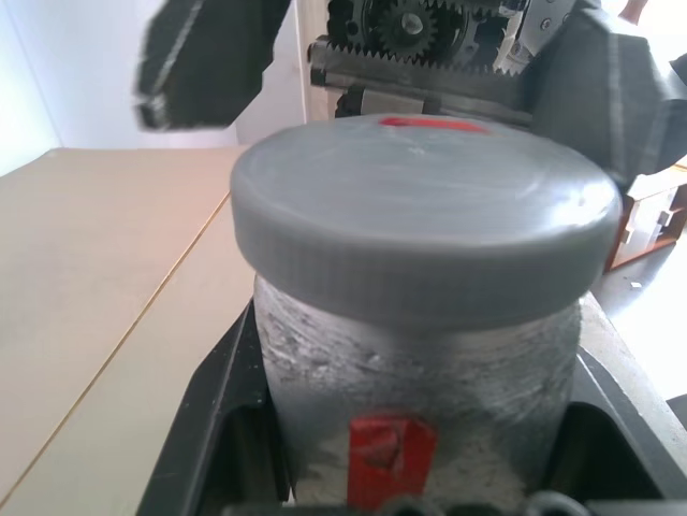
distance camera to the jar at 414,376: 5.8 centimetres
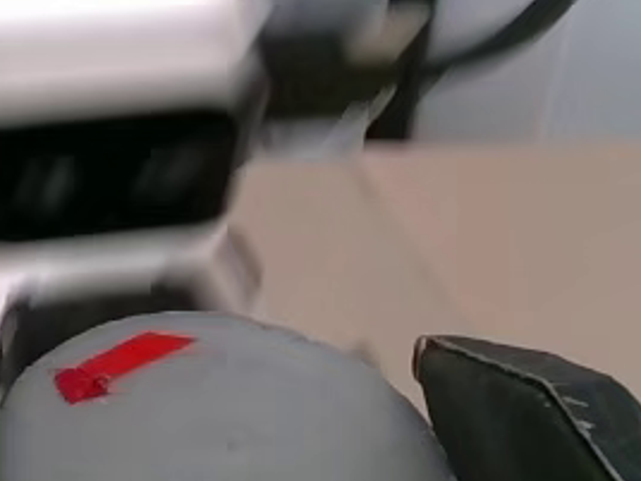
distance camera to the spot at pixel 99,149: 13.6 centimetres
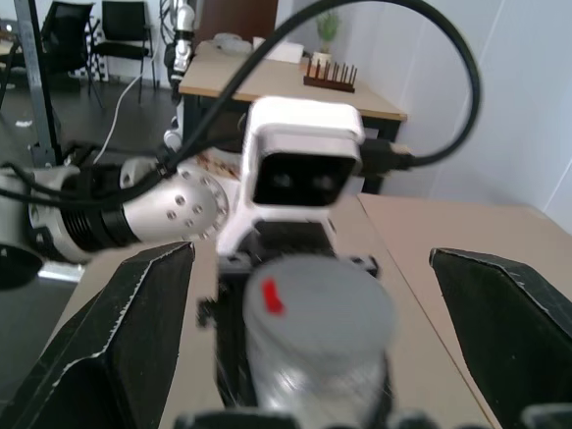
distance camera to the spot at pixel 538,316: 6.6 centimetres
